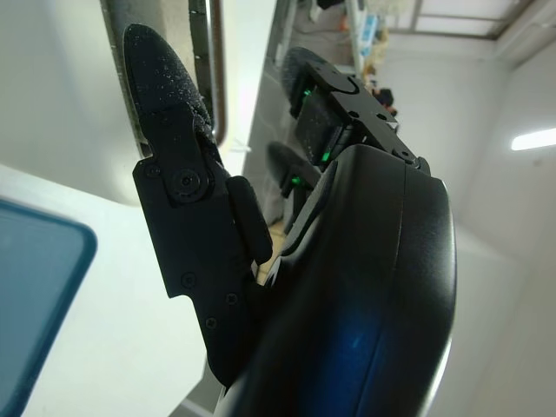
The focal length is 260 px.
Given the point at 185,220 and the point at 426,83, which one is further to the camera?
the point at 426,83

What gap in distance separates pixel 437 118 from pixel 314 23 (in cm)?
224.1

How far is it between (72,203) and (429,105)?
14.080ft

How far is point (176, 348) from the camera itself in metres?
0.557

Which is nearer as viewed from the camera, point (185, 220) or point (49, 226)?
point (185, 220)

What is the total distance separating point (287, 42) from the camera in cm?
225.9

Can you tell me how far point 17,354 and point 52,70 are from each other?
30.1cm

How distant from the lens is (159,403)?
0.548 metres

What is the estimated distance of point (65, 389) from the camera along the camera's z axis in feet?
1.060

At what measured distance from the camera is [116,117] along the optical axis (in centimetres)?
12.9

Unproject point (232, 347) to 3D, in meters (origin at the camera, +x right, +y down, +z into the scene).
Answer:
(-0.009, 0.036, 0.067)

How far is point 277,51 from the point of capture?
2.241 metres

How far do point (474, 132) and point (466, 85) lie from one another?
63.5 centimetres

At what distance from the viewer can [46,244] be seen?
254 millimetres

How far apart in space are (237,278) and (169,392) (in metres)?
0.686

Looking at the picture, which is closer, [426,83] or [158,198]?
[158,198]

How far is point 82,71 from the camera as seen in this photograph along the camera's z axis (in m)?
0.114

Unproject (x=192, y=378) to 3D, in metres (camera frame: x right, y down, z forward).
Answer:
(-0.197, 0.450, 0.670)

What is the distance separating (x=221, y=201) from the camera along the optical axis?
7.2cm

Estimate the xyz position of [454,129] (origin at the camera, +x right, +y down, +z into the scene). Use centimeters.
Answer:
(251.5, -101.5, 350.5)

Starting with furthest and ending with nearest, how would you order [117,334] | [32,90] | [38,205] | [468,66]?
[468,66]
[117,334]
[38,205]
[32,90]

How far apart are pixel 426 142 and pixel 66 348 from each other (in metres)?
4.206

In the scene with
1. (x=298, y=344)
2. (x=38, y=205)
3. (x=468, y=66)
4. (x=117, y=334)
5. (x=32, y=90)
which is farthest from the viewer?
(x=468, y=66)
